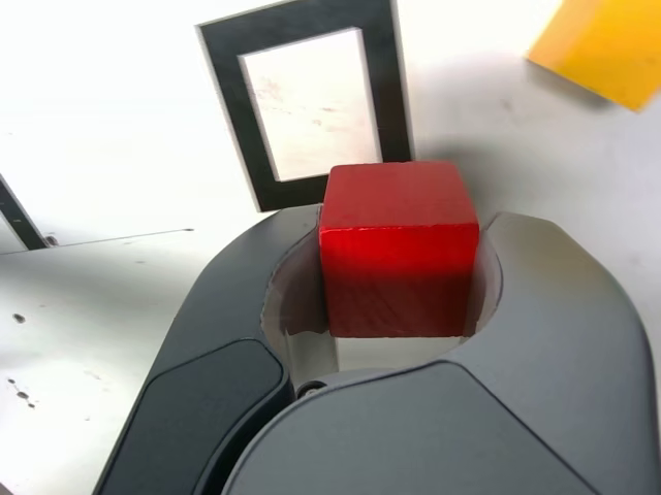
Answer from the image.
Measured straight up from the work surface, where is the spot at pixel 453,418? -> 0.182 m.
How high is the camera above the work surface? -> 0.219 m.
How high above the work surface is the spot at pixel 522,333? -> 0.166 m.
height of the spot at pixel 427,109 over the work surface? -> 0.000 m.
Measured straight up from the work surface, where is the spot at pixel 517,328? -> 0.165 m.
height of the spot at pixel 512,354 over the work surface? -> 0.171 m.
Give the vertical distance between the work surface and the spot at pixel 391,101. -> 0.000 m.
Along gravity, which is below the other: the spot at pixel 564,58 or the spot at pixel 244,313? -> The spot at pixel 564,58.
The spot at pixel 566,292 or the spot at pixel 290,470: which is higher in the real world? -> The spot at pixel 290,470.
